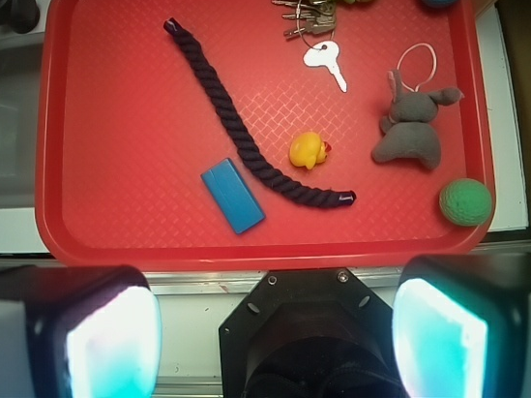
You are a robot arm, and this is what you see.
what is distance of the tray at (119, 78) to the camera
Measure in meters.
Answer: 0.323 meters
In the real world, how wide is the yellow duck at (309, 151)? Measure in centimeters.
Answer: 3.2 centimeters
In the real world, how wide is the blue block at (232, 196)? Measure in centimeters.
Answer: 3.1 centimeters
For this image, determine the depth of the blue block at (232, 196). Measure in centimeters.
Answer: 29.5 centimeters
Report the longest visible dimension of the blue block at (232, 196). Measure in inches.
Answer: 2.6 inches
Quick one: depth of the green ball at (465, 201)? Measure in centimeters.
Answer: 26.4 centimeters
